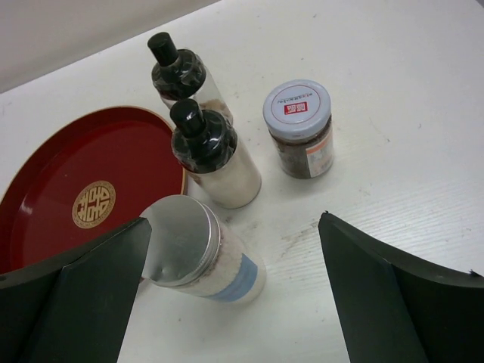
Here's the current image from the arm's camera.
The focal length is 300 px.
Question: Give the distance from the end effector fingertips to the black cap near (162,47). Use cm.
Answer: 22.3cm

Question: Please estimate the fingertips' distance from the black-capped bottle near (207,147). Use cm.
Answer: 12.1cm

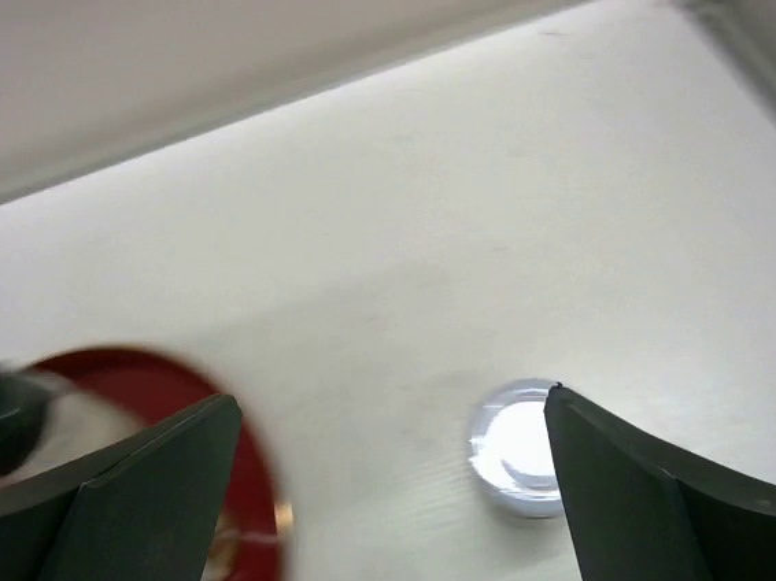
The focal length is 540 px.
Question: Give the distance from the end effector fingertips to the black cap. Use cm.
Answer: 23.8cm

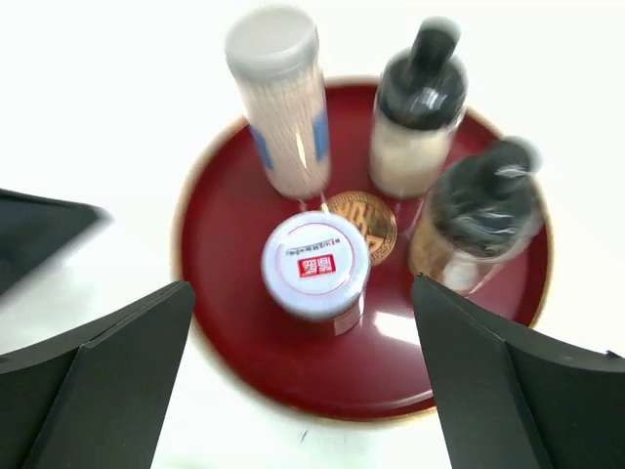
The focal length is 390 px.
Question: Give the distance from the end effector fingertips to the black-capped bottle near (422,90). Use cm.
Answer: 15.6cm

